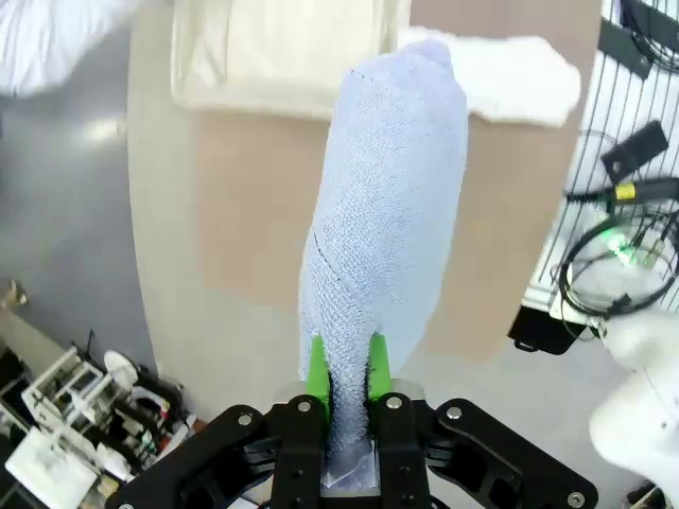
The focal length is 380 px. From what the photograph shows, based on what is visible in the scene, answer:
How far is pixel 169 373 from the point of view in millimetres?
2434

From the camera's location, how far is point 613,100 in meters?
0.514

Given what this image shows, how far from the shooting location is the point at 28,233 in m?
2.332

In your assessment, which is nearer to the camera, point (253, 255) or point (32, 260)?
point (253, 255)

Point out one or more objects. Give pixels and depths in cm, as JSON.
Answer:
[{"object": "blue cone", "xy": [386, 212], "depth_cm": 15.4}]

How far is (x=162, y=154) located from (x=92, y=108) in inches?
23.28

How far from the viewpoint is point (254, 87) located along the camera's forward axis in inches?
19.67

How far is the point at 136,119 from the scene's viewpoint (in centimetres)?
161.4

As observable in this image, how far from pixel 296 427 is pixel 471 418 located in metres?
0.050

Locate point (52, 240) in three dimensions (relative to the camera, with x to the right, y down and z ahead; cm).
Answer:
(-205.8, -13.4, 223.9)

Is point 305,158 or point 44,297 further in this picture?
point 44,297

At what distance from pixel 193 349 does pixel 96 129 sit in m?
1.422

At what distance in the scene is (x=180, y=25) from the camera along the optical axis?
0.428 m

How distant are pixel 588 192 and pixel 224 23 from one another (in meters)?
0.685

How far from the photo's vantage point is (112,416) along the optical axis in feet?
7.574

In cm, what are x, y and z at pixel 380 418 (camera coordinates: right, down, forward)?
(1.2, 4.6, 10.3)

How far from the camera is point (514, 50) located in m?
0.366
